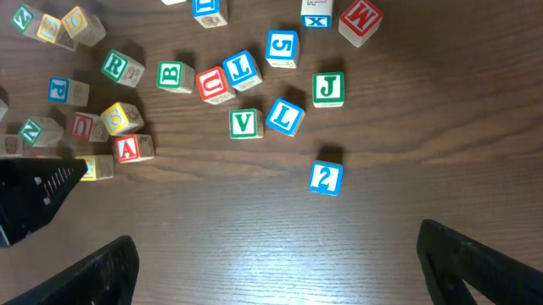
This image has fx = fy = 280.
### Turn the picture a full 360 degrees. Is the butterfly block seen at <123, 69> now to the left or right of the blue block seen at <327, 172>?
left

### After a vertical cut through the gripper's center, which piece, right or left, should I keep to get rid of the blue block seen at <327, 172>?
left

